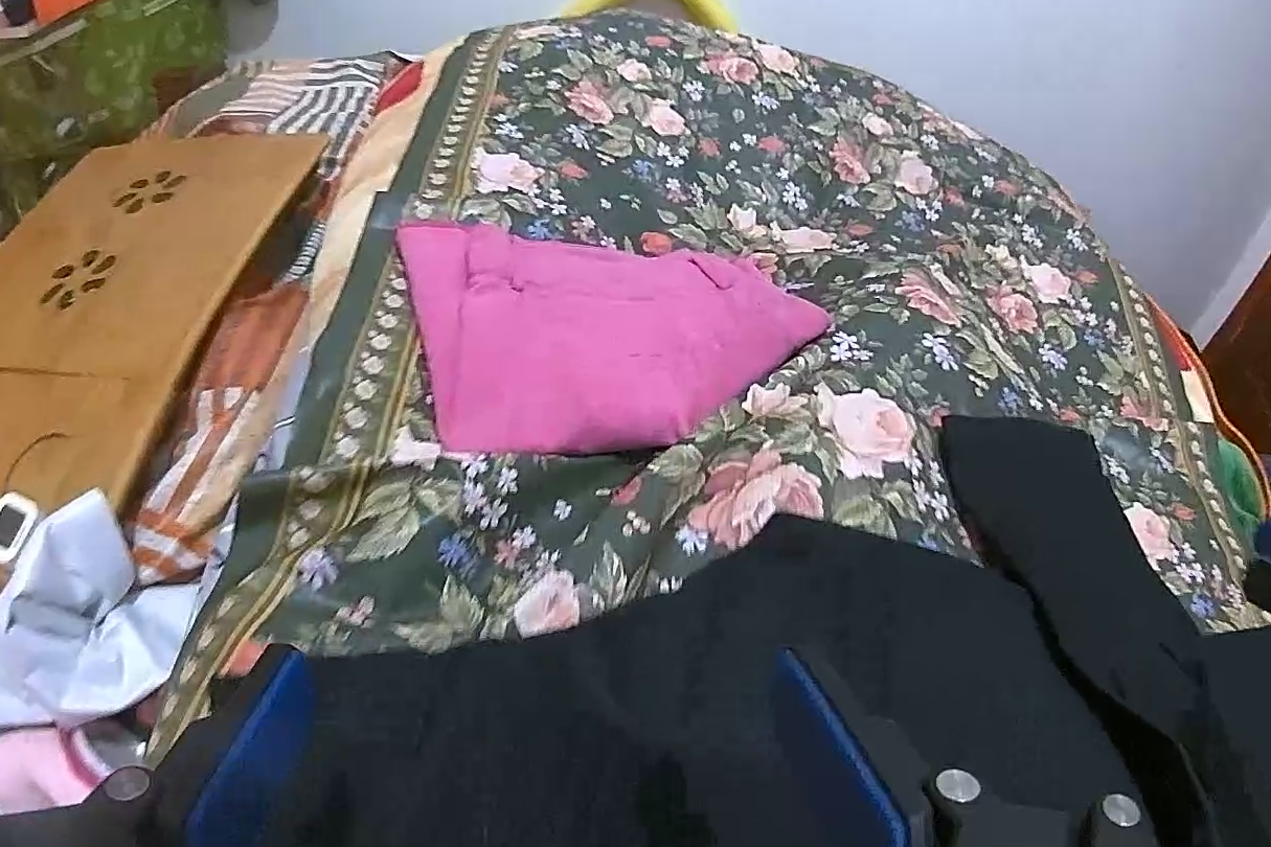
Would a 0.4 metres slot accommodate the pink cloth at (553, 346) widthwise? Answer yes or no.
Yes.
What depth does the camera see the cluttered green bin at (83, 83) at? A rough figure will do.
About 0.82 metres.
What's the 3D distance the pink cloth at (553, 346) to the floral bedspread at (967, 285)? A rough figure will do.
About 0.34 metres.
